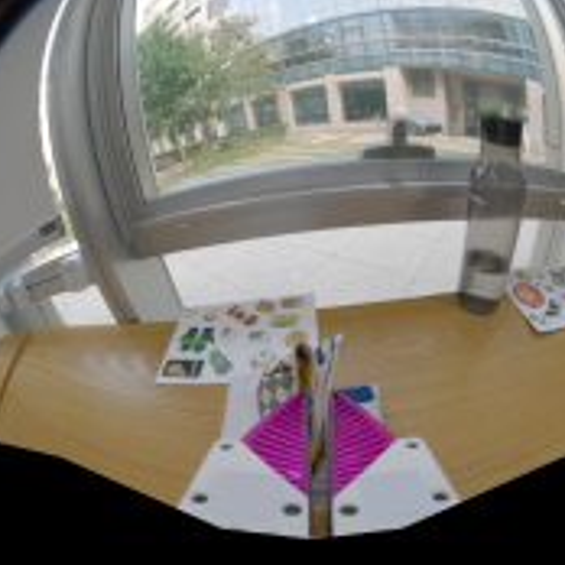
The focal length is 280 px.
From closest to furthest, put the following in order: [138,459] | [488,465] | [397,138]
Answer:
[488,465] < [138,459] < [397,138]

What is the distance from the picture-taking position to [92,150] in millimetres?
327

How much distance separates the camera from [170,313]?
563 millimetres

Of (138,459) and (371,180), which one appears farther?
(371,180)

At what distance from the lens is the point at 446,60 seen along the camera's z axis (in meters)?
0.261

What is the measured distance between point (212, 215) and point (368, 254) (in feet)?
6.802

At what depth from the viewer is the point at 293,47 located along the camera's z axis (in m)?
0.290

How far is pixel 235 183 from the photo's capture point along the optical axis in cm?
38.6

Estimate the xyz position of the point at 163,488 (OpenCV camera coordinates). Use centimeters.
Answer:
(-12.5, 20.2, 20.4)

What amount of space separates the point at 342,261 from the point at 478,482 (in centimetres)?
216.9

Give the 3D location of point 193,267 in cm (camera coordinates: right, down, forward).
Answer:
(-86.6, -14.0, 265.7)

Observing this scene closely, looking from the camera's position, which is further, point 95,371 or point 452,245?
point 452,245

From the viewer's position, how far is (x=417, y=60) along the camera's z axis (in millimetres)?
273

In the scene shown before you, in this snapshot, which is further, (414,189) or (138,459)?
(414,189)

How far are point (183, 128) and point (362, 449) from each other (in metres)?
0.448

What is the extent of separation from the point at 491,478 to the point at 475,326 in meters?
0.203

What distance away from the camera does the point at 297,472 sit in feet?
0.264

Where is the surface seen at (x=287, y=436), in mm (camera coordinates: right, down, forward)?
(1, 62, 102)

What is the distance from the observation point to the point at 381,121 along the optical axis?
338 mm

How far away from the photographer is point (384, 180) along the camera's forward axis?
360 millimetres

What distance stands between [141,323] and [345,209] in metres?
0.379

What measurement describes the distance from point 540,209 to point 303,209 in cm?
41.0

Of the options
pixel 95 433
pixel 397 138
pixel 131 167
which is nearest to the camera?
pixel 95 433
